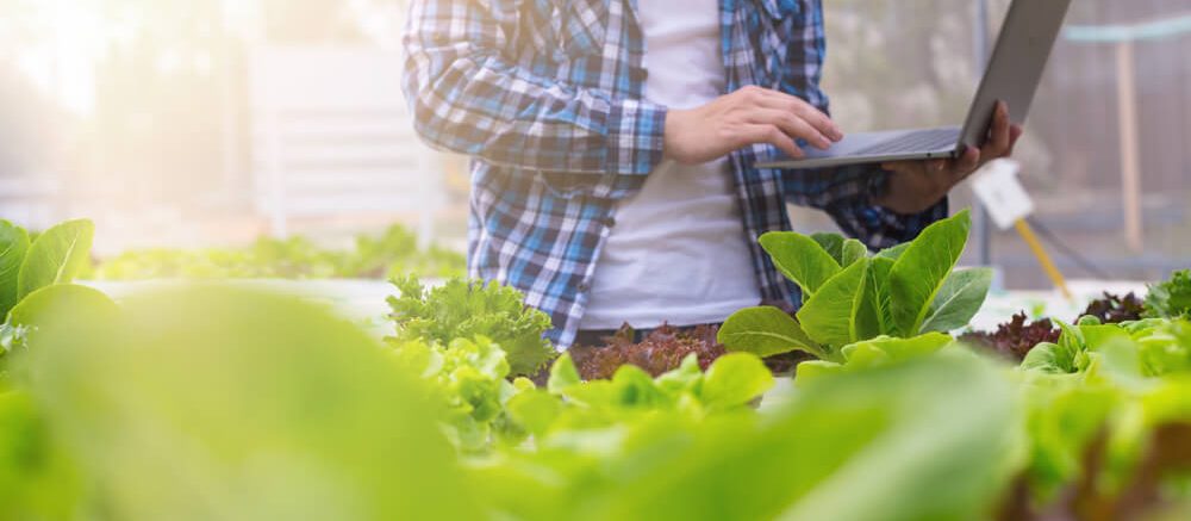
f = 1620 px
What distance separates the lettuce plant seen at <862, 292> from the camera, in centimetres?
131.7 cm

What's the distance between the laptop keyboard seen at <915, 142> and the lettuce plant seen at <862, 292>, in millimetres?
502 mm

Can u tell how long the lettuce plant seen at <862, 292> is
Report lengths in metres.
0.230 m

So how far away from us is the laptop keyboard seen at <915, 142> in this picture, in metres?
1.775 m

